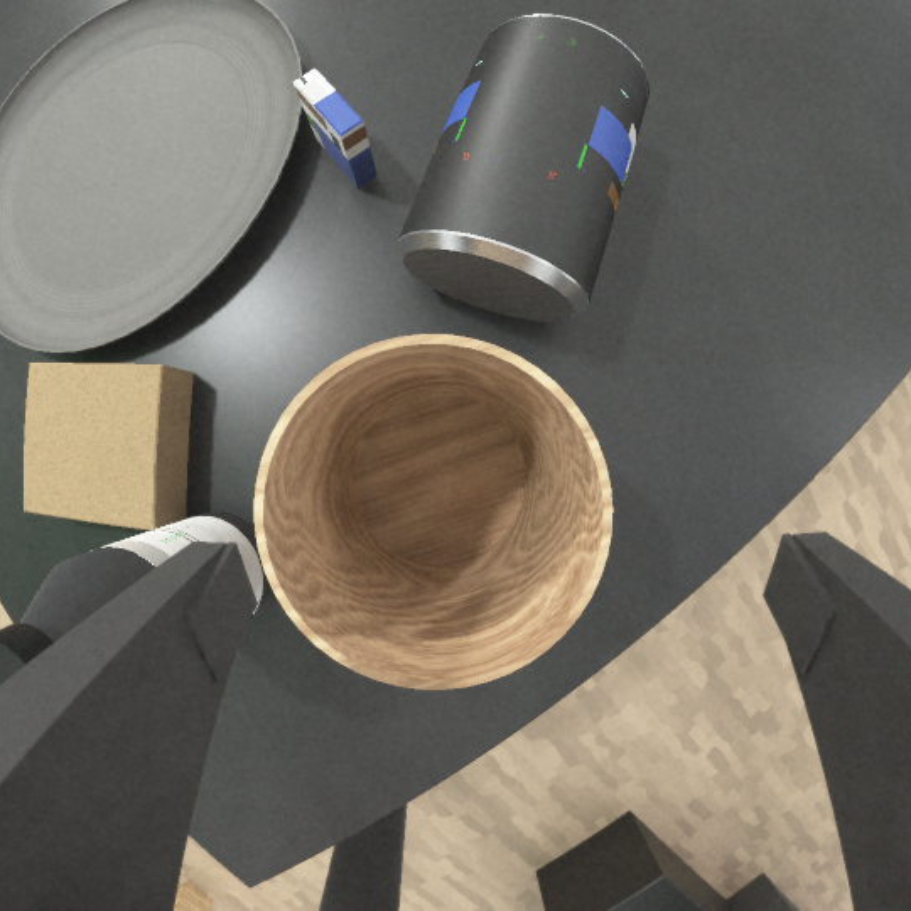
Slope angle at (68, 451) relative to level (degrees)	0
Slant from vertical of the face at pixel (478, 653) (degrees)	0
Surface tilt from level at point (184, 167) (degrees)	0
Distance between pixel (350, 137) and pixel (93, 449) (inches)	6.5
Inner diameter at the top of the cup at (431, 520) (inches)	2.9
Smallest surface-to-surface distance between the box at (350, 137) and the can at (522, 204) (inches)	1.1
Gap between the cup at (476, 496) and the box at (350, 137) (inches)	3.8
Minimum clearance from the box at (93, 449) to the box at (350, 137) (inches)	4.4
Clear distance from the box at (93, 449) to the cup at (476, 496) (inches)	3.0
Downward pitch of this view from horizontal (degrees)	88
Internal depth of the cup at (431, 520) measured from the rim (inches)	4.4
